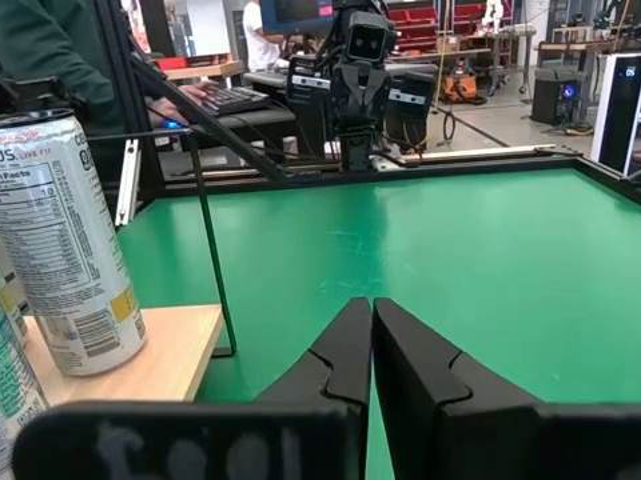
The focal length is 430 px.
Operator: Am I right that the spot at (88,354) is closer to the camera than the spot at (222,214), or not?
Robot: Yep
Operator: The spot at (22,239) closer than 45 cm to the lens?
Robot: Yep
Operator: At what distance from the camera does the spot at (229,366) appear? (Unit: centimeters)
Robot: Approximately 33.8 cm.
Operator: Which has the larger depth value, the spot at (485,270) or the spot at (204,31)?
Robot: The more distant is the spot at (204,31).
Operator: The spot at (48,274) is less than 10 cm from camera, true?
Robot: Nope
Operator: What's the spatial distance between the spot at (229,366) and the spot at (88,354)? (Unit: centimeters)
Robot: 10.6 cm
